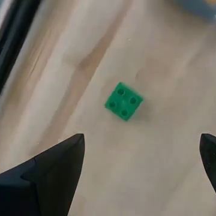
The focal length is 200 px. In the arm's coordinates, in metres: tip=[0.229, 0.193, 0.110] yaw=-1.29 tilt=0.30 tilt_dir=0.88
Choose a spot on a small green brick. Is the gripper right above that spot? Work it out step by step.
Small green brick: at (124, 101)
Spot straight below the gripper: (153, 115)
Offset right in the image: about -0.030 m
Offset up in the image: about 0.017 m
Image right, in the arm's axes = (cos(yaw), sin(yaw)) = (cos(-1.29), sin(-1.29)) = (0.277, -0.961)
Image up, in the arm's axes = (-sin(yaw), cos(yaw)) = (0.961, 0.277)
Move = offset right * image right + offset up * image up = -0.030 * (0.277, -0.961) + 0.017 * (0.961, 0.277) = (0.008, 0.034) m
Goal = tip + move = (0.229, 0.193) + (0.008, 0.034) = (0.237, 0.227) m
Distance to move = sqrt(0.008^2 + 0.034^2) = 0.035 m
Lined up (within 0.02 m)? 0.035 >= 0.02, so no
